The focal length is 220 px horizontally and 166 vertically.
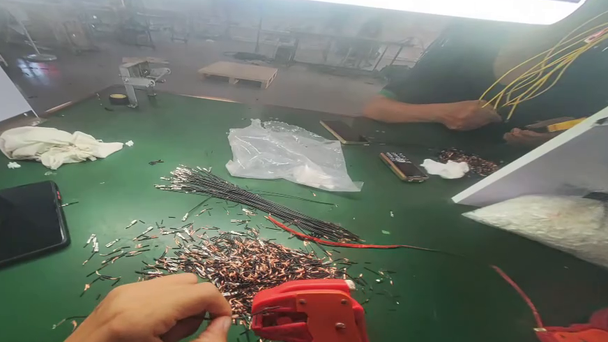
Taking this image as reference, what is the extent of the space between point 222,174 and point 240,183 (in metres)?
0.048

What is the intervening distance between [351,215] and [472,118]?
1.581ft

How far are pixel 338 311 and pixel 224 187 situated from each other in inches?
11.61

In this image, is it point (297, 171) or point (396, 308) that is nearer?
point (396, 308)

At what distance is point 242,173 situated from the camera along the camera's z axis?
40.7cm

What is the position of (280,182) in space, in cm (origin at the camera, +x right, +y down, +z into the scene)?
(-4.5, 3.0, 43.4)

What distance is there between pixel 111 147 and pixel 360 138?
24.93 inches

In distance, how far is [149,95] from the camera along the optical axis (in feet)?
2.211

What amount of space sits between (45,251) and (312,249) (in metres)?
0.351

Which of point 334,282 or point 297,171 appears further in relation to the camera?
point 297,171

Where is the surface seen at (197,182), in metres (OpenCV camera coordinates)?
(-0.188, 0.023, 0.364)

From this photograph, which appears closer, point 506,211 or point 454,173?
point 506,211

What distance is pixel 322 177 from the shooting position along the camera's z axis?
17.26 inches

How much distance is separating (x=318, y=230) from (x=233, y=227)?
132 mm

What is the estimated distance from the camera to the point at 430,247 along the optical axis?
390 millimetres

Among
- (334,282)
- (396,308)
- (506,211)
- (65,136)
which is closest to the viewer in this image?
(334,282)

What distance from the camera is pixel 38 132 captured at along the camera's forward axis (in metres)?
0.282

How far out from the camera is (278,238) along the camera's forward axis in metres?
0.314

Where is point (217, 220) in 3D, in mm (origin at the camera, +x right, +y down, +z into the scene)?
(-128, 98, 307)

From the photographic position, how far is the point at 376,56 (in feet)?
21.210

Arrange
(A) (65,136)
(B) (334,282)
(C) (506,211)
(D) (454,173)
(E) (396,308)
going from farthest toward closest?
1. (D) (454,173)
2. (C) (506,211)
3. (A) (65,136)
4. (E) (396,308)
5. (B) (334,282)

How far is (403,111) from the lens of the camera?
784 mm

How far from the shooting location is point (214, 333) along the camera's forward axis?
10.2cm
